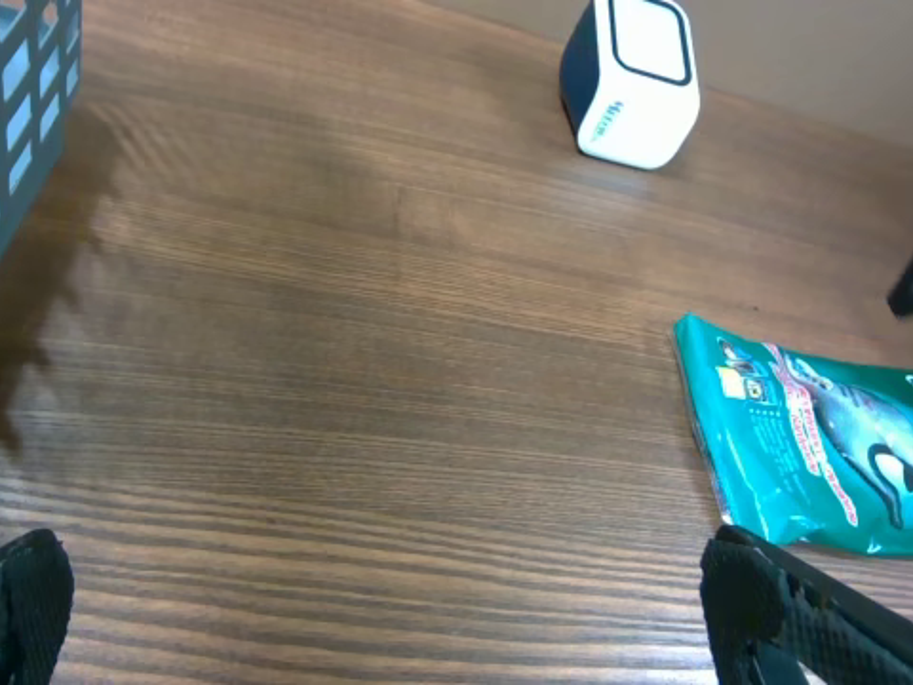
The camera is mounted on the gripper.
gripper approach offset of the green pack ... 0.213 m.
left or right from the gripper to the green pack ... Right.
